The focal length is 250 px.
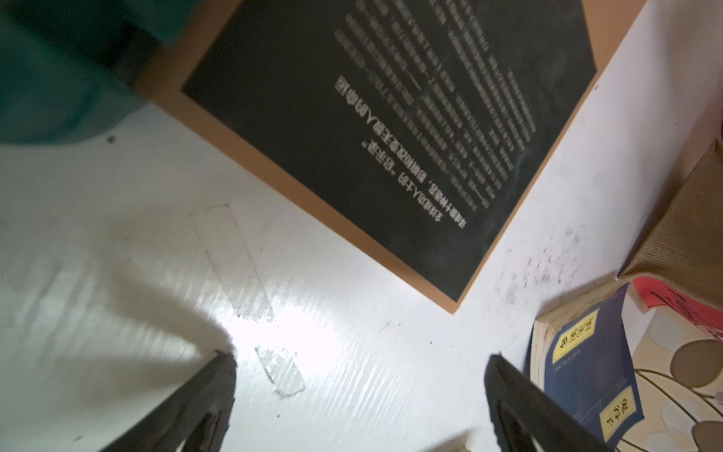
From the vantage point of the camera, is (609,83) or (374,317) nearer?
(374,317)

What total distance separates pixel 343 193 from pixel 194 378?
0.072 meters

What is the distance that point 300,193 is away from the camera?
0.270 feet

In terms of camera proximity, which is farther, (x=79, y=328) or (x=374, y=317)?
(x=374, y=317)

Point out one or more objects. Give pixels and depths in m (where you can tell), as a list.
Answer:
- black book (390, 138): 0.091 m
- canvas bag (684, 234)

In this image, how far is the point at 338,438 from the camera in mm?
143

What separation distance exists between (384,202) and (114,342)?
9.9 cm

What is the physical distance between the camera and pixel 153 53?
5.9 cm

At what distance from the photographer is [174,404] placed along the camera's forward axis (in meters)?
0.068

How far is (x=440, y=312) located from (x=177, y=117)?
156 millimetres

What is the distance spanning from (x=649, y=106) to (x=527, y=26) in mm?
233

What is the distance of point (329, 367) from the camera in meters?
0.126

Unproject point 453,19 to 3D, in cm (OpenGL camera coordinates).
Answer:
(3.4, 7.0, -9.1)

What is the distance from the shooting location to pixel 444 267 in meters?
0.121

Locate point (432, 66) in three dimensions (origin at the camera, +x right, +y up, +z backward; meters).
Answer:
(0.026, 0.054, -0.092)

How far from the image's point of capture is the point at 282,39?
6.9 centimetres

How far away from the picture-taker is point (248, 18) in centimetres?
6.4

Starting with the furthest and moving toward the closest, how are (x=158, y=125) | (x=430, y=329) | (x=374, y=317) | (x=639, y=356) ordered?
1. (x=639, y=356)
2. (x=430, y=329)
3. (x=374, y=317)
4. (x=158, y=125)
